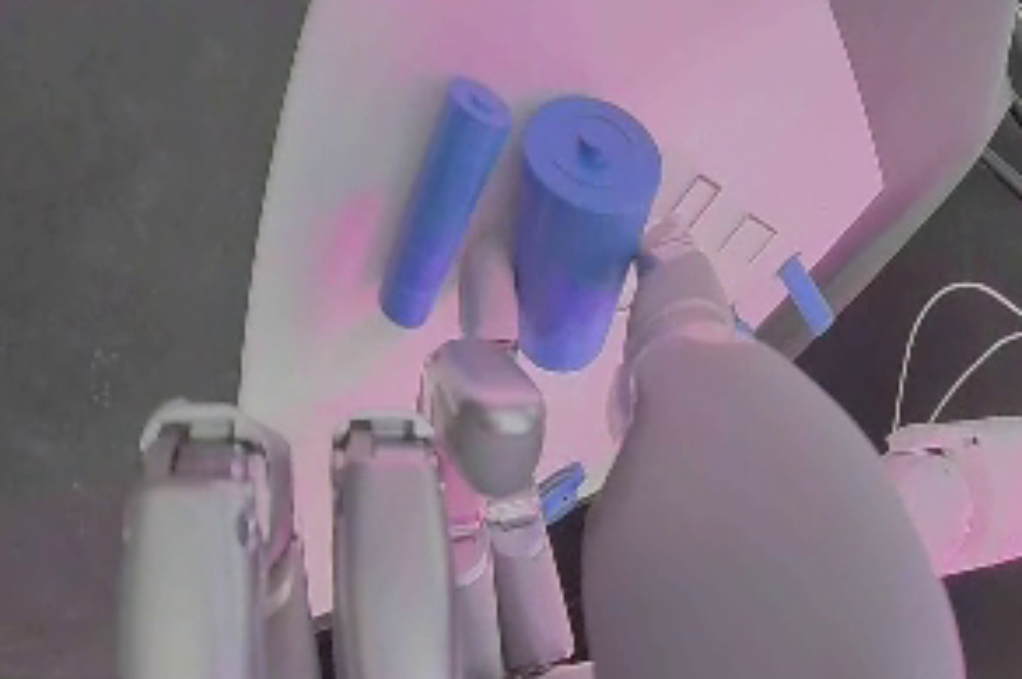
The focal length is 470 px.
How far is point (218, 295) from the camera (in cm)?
9.5
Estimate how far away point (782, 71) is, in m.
0.150
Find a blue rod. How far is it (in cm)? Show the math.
Position in the image: (446, 194)
Edge pixels: (402, 323), (485, 88)
Size in the image = √((485 − 402)² + (323 − 88)²) = 249 px
True size ≈ 5.0 cm
Depth = focal length × true size ÷ size in the image = 470 × 5.0 ÷ 249 = 9.4 cm
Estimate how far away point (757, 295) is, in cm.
31.1
